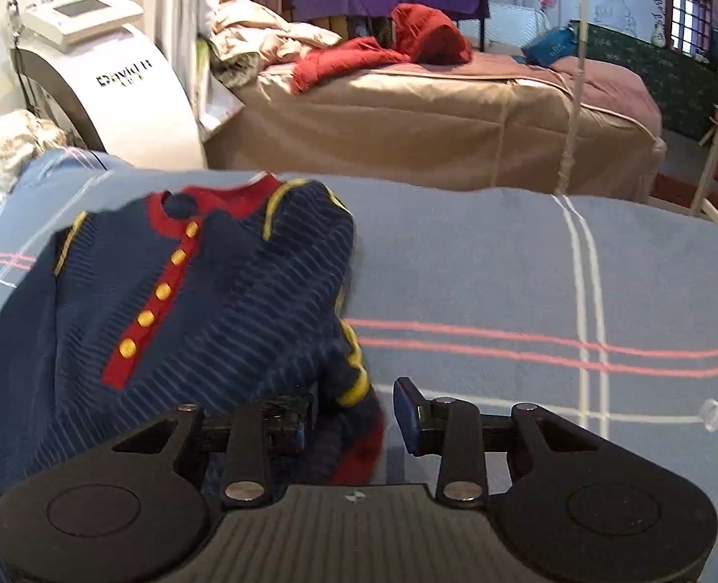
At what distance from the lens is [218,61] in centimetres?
92.7

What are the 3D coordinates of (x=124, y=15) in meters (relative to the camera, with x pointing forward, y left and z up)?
(0.662, 0.656, 0.770)

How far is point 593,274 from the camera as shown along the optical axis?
0.814 ft

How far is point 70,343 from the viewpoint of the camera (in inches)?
8.53

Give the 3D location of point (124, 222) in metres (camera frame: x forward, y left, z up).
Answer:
(0.308, 0.230, 0.068)

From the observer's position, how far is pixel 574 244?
0.273m

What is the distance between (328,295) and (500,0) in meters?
3.131

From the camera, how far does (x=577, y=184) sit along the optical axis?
34.51 inches

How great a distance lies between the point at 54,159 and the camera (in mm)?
550

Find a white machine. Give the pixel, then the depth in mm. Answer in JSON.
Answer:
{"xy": [106, 77], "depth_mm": 666}

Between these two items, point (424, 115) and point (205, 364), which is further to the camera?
point (424, 115)

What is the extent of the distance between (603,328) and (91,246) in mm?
430

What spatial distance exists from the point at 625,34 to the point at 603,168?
289.1cm

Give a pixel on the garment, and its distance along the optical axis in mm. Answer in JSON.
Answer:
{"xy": [156, 316], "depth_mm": 227}

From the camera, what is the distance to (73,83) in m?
0.590

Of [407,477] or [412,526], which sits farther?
[407,477]

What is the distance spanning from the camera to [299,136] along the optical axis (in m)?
1.022

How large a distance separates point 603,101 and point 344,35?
1.448 m

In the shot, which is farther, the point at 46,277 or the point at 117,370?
the point at 46,277
